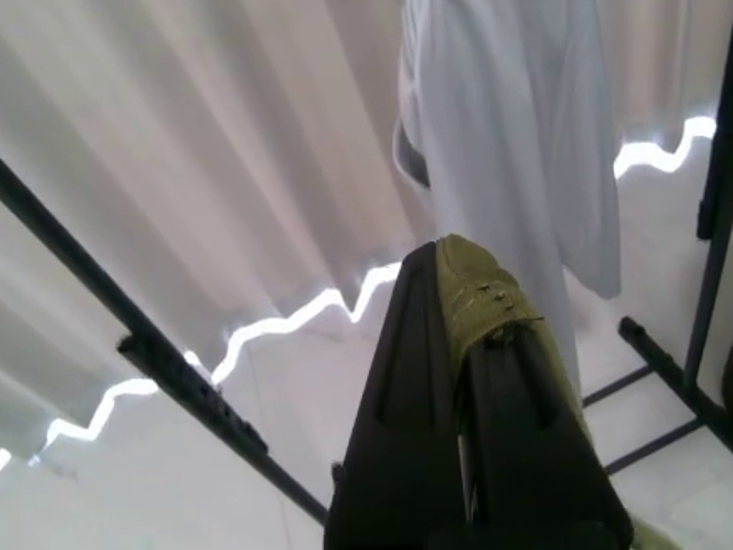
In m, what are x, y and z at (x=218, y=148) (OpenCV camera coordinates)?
(-0.306, -0.266, 1.161)

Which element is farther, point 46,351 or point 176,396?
point 46,351

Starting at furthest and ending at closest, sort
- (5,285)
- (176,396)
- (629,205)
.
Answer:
(629,205) > (5,285) > (176,396)

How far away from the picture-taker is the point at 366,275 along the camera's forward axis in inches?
59.26

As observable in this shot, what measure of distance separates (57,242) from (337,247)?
0.96m

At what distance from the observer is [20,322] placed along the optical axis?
1287mm

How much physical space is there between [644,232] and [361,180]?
74.0cm

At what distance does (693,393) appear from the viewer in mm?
1028

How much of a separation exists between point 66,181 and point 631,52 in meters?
1.33

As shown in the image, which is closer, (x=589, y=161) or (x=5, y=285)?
(x=589, y=161)

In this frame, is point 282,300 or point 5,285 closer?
point 5,285

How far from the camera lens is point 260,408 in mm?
1369

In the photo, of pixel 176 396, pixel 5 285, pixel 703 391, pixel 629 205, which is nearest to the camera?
pixel 176 396

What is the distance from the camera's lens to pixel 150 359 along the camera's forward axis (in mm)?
571

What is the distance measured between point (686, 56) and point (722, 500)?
1084 millimetres

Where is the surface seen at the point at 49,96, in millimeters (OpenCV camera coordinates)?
(-565, -320, 999)

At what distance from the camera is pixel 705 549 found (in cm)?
88.8

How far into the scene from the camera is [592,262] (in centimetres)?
77.1

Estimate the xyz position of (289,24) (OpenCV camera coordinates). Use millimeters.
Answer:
(-145, -479, 1044)

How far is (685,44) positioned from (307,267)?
112.4 cm

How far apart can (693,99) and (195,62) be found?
1.31 metres

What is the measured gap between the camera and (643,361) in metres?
1.13

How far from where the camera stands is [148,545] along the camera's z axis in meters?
1.20
